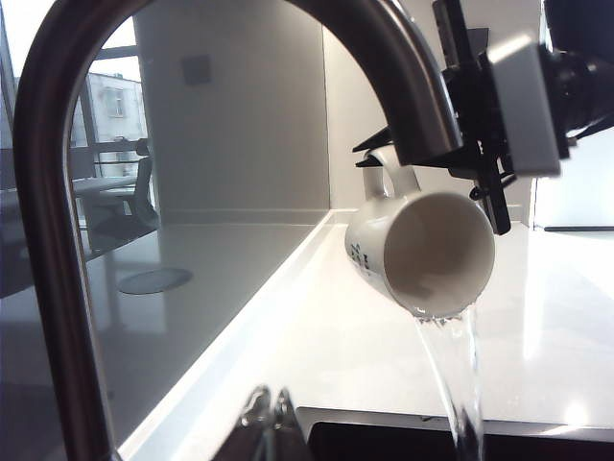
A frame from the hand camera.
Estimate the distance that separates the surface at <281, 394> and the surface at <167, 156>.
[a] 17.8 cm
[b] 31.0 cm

[b] 31.0 cm

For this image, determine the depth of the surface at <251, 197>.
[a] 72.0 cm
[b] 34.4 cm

[a] 72.0 cm

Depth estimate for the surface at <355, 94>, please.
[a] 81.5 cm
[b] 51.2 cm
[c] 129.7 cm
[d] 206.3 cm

[c] 129.7 cm

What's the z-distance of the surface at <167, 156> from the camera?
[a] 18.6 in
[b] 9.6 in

[a] 18.6 in

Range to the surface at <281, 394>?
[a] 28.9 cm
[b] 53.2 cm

[b] 53.2 cm

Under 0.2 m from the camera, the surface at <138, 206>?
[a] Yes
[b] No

[b] No

